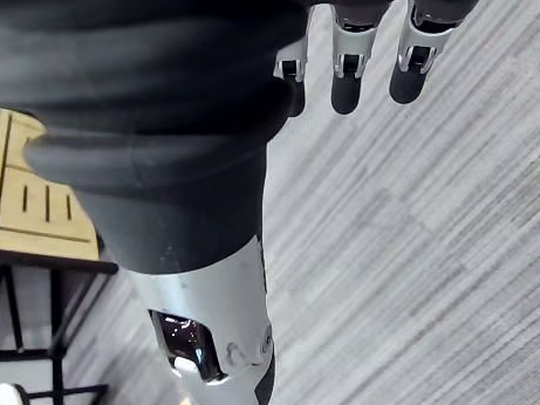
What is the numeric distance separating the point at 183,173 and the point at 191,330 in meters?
0.04

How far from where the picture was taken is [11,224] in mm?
1655

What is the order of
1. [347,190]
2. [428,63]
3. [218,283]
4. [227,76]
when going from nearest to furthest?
1. [227,76]
2. [218,283]
3. [428,63]
4. [347,190]

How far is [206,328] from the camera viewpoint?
0.08 m

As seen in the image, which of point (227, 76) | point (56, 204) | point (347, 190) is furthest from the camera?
point (56, 204)

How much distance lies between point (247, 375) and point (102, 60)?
3.17 inches

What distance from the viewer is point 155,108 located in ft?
0.18

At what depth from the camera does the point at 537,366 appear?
1.660ft

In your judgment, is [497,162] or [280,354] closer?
[497,162]

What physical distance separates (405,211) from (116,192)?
72.6 centimetres

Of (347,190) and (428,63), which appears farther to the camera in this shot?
(347,190)

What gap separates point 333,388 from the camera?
29.26 inches

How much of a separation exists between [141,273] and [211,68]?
49 millimetres

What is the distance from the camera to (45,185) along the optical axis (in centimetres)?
200.9

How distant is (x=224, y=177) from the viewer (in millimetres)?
66

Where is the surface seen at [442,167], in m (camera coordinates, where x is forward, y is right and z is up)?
(0.684, 0.345, 0.070)

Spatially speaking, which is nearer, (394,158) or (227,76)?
(227,76)

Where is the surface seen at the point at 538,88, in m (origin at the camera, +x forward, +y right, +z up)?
(0.589, 0.475, 0.203)

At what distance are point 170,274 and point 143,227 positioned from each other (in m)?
0.01

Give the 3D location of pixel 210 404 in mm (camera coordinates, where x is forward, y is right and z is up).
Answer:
(99, -16, -55)

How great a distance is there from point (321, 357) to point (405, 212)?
366 mm

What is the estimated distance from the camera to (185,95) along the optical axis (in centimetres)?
5.3

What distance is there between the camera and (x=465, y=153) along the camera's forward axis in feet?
2.15
